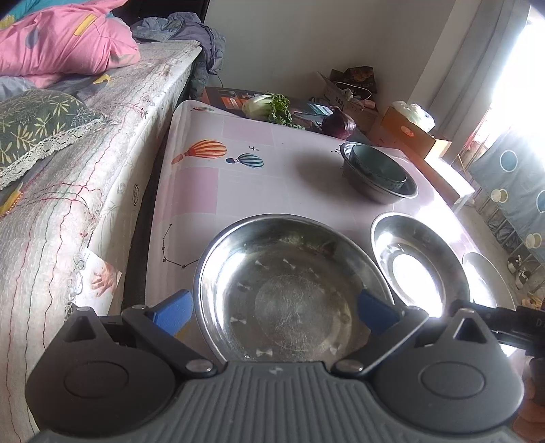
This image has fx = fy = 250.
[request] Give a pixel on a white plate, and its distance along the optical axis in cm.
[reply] 487,279, 36.7 centimetres
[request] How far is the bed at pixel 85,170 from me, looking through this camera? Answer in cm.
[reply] Maybe 20.0 centimetres.
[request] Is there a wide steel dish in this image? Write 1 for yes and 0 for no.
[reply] 1
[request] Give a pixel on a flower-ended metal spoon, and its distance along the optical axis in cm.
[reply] There isn't a flower-ended metal spoon in this view.
